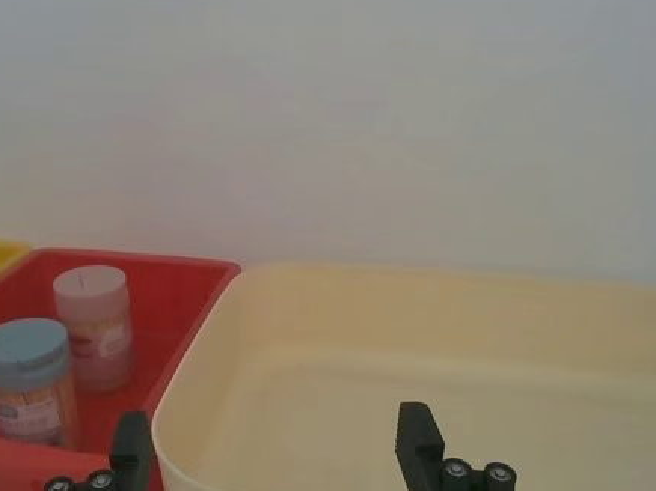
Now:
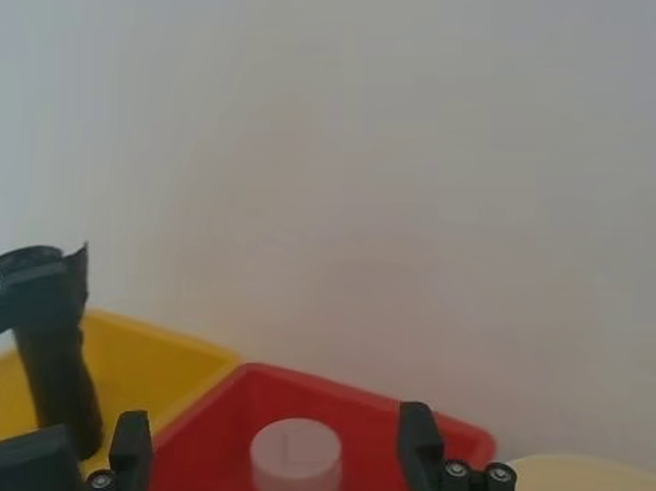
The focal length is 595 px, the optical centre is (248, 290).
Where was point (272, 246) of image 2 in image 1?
[50, 147]
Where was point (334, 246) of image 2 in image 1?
[104, 140]
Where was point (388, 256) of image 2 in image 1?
[149, 145]
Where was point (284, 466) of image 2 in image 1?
[84, 288]
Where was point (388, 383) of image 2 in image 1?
[160, 253]
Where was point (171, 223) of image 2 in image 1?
out of view
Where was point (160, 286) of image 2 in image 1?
out of view
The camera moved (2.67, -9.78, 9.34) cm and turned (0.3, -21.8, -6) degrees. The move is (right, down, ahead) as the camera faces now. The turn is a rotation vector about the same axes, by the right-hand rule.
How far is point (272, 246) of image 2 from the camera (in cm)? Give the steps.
Same point in image 1: (50, 147)
Lens distortion: small
Without the rotation = (50, 147) rotated by (-0.3, 21.8, 6) degrees = (298, 149)
Shift in y = 149 - 246 = -97 px
Pixels from centre = 149 - 290 = -141 px
Depth = (focal length × move down - pixels from centre × move ahead) / shift = (595 × (-9.78) - (-141) × 9.34) / (-97) = (-5819.1 - (-1316.94)) / (-97) = -4502.16 / (-97) = 46.4 cm
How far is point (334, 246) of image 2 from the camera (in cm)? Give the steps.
Same point in image 1: (104, 140)
Lens distortion: small
Without the rotation = (104, 140) rotated by (-0.3, 21.8, 6) degrees = (349, 143)
Shift in y = 143 - 246 = -103 px
Pixels from centre = 143 - 290 = -147 px
Depth = (focal length × move down - pixels from centre × move ahead) / shift = (595 × (-9.78) - (-147) × 9.34) / (-103) = (-5819.1 - (-1372.98)) / (-103) = -4446.12 / (-103) = 43.2 cm
